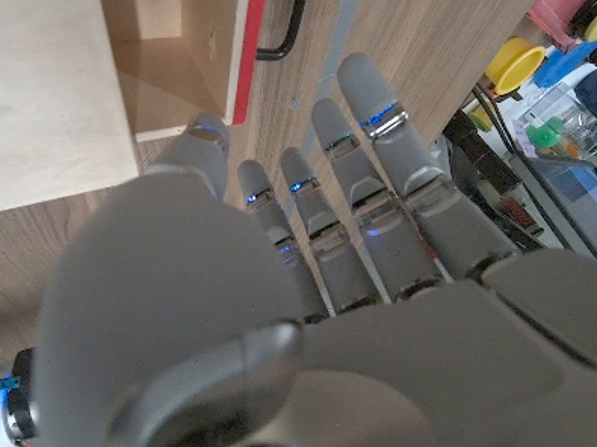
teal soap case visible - no
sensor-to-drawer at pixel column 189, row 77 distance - 22.6cm
